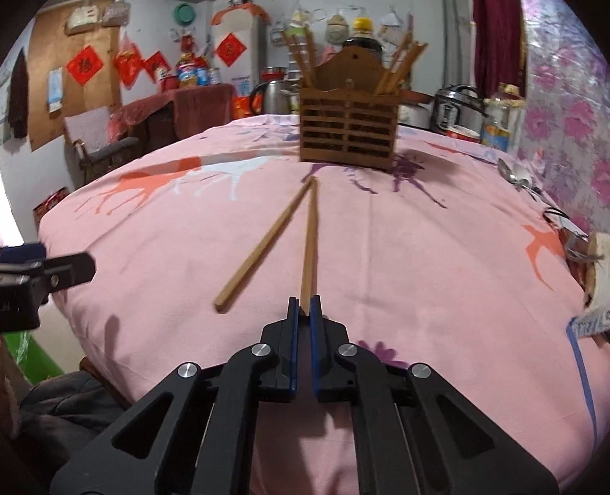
[INFO] pixel (349, 287) compared to pixel (301, 384), nearer: pixel (301, 384)
[INFO] pixel (280, 386)/pixel (243, 115) farther from lens: pixel (243, 115)
[INFO] depth of pixel (238, 333) (cm): 12
[INFO] camera range to pixel (187, 329) (cm): 11
